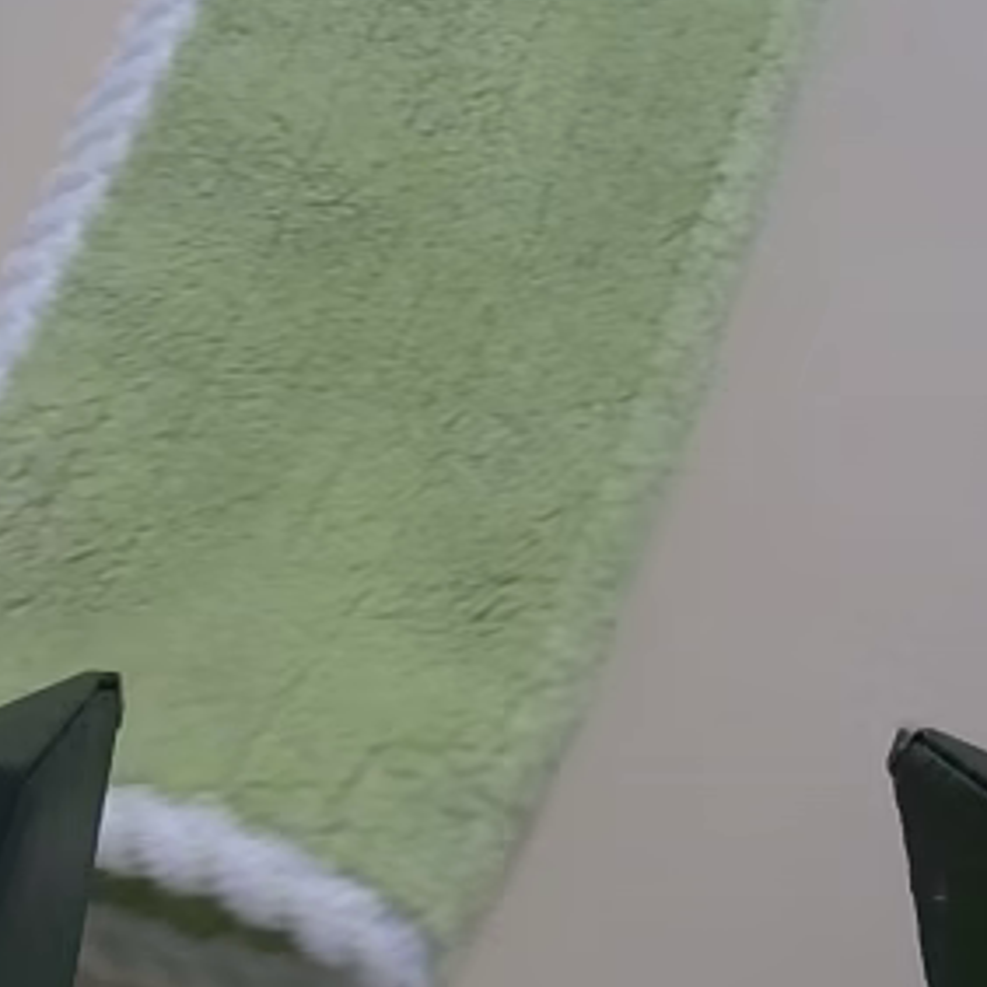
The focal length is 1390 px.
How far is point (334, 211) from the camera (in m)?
0.21
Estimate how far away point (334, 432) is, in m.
0.20
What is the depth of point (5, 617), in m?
0.18
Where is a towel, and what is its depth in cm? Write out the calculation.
Location: (309, 425)
Endpoints: (40, 201), (657, 492)
Apparent size = √((657 - 40)² + (492 - 201)²) = 682 px
True size ≈ 10.2 cm
Depth = focal length × true size / apparent size = 1390 × 10.2 / 682 = 20.8 cm
